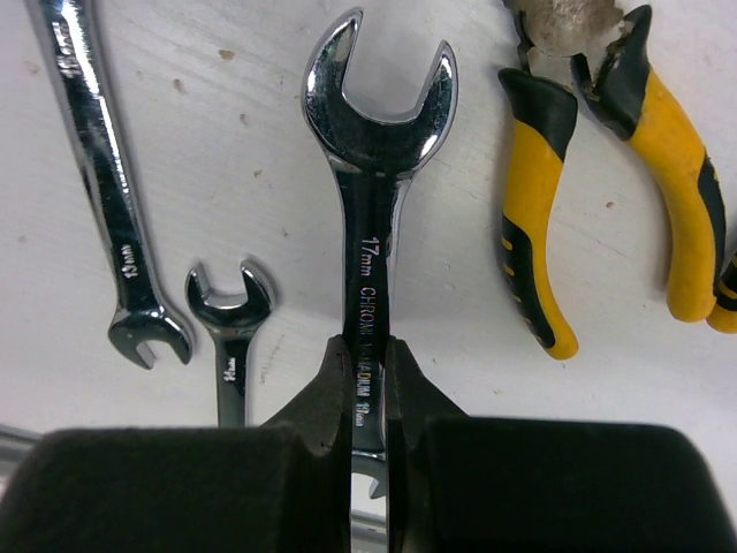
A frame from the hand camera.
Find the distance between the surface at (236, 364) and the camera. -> 170 millimeters
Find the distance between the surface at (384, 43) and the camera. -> 110 millimeters
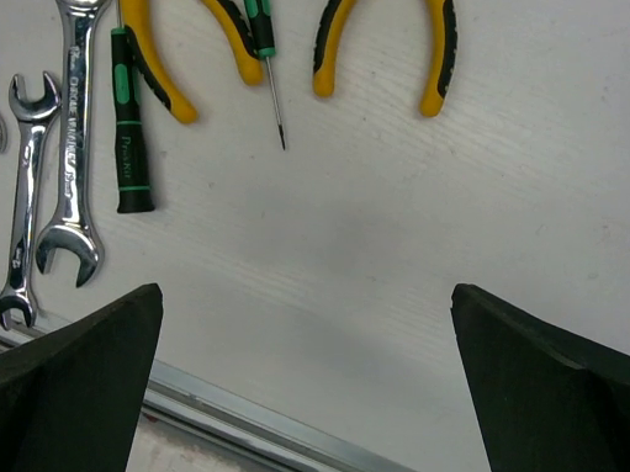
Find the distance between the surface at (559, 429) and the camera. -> 87 millimeters
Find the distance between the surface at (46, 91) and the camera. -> 261 millimeters
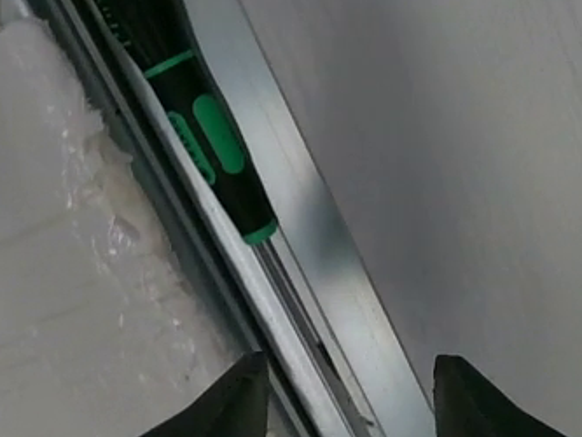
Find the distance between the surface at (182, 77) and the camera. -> 166 millimeters
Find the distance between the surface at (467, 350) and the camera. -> 168 millimeters
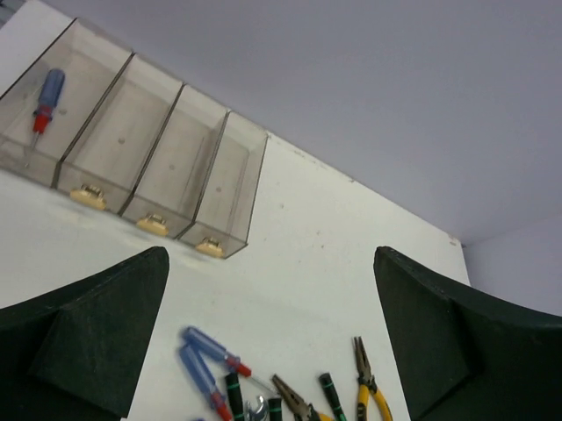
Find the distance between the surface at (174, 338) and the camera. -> 417 millimeters
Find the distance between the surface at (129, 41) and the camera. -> 541 millimeters
